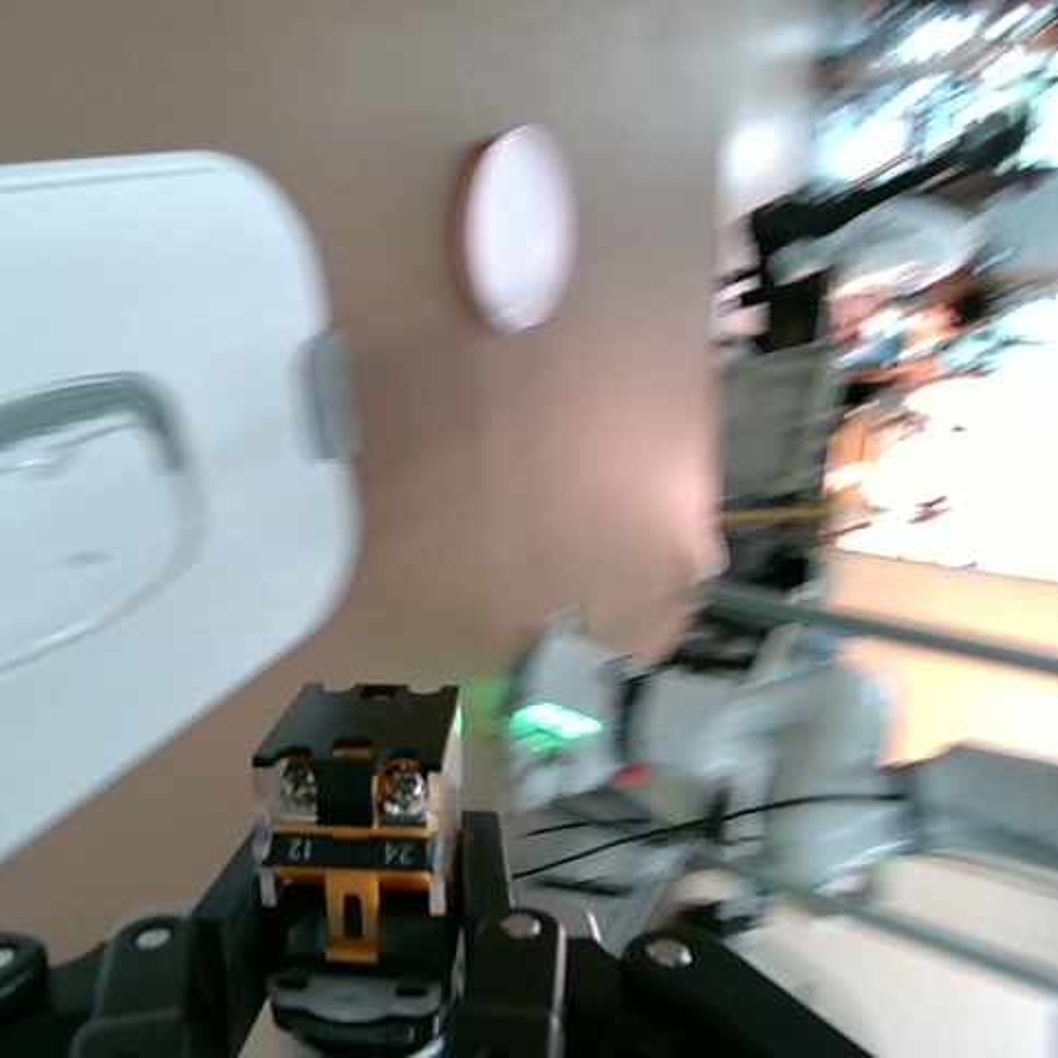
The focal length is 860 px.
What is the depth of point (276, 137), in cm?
57.9
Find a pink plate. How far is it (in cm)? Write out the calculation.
Location: (514, 223)
Endpoints: (513, 128), (513, 331)
Size in the image = 331 − 128 = 203 px
True size ≈ 19.0 cm
Depth = focal length × true size / size in the image = 860 × 19.0 / 203 = 80.5 cm
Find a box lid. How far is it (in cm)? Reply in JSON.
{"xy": [3, 530], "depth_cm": 30.8}
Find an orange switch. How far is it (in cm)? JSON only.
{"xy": [355, 829], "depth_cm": 12.9}
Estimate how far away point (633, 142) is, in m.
1.068
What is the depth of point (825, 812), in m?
0.874
